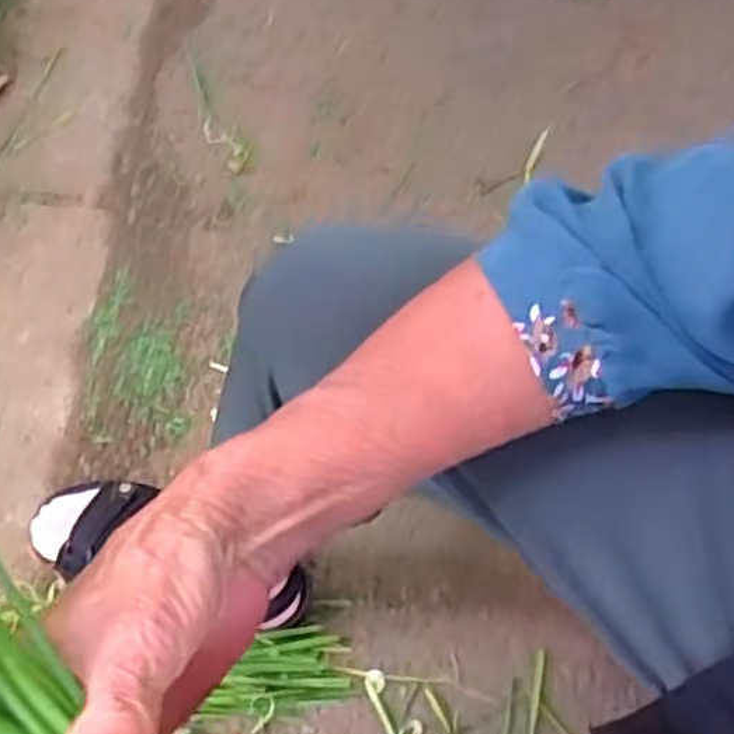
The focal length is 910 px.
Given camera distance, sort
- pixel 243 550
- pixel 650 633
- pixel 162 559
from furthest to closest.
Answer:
pixel 650 633 → pixel 243 550 → pixel 162 559

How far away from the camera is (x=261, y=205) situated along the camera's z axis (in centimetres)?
95.7

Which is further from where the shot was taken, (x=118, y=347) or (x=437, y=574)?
(x=118, y=347)

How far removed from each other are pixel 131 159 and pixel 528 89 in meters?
0.460

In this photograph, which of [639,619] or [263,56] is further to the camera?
[263,56]

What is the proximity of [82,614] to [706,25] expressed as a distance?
42.55 inches

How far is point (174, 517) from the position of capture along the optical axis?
277mm

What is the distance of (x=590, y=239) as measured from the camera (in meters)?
0.328

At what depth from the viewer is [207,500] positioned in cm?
28.7

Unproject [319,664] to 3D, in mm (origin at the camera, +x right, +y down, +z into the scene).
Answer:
(-40, 235, 736)

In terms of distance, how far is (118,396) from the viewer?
837 millimetres

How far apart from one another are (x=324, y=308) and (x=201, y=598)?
6.66 inches

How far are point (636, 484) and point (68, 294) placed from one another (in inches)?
25.67

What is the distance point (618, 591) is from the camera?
381mm

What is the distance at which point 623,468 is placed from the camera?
0.384 m

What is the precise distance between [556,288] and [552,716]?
0.508m

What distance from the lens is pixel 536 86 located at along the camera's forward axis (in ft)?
3.436

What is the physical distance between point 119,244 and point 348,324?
1.912ft

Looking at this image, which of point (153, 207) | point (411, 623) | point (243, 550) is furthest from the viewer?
point (153, 207)

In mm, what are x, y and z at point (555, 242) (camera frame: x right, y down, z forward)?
(66, -45, 329)

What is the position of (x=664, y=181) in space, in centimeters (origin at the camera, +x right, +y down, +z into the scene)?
(10.9, -7.0, 34.7)

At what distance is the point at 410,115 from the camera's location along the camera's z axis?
1.025m

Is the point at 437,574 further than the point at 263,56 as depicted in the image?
No
